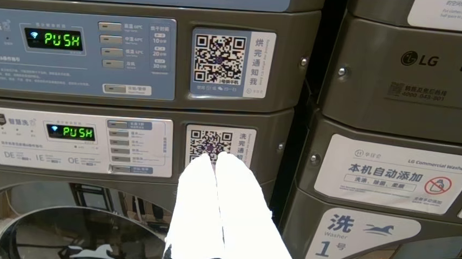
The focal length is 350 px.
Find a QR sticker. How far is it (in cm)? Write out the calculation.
Pixel: (220, 49)
Edge pixels: (194, 57), (243, 61)
Apparent size = √((243 − 194)² + (61 − 57)²) = 49 px
Real size ≈ 6.2 cm
Distance from the camera = focal length × real size / apparent size = 350 × 6.2 / 49 = 44.3 cm
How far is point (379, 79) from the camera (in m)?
0.420
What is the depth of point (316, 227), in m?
0.586
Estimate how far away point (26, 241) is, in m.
0.716
